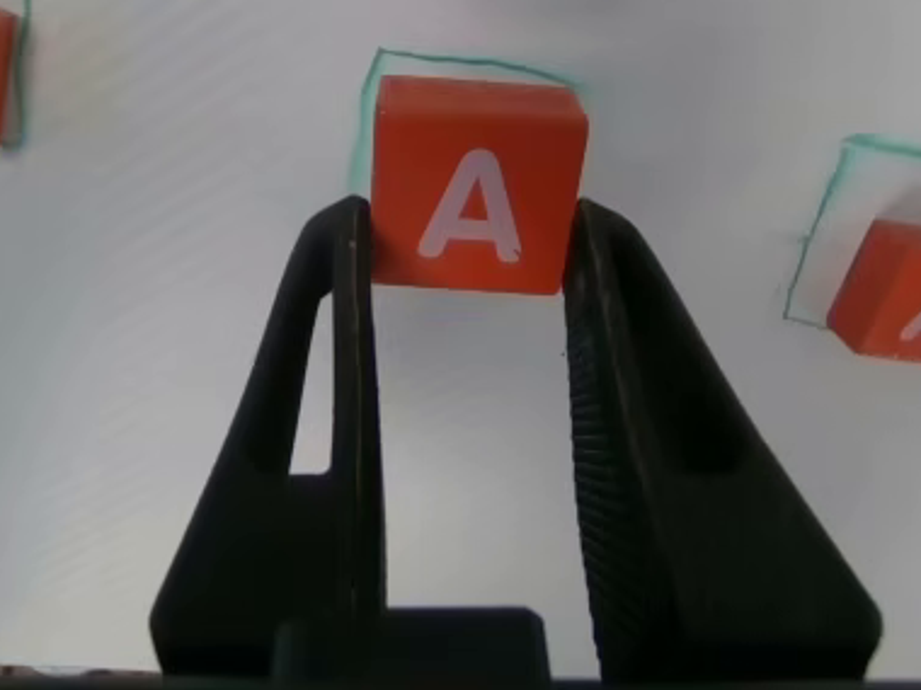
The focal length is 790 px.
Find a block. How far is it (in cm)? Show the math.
Position in the image: (483, 139)
Edge pixels: (470, 290), (484, 82)
Size in the image = √((484 - 470)² + (290 - 82)²) = 208 px
True size ≈ 3.1 cm
Depth = focal length × true size / size in the image = 790 × 3.1 / 208 = 11.8 cm
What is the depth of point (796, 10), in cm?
16.0
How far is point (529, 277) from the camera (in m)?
0.12
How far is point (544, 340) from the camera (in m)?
0.20
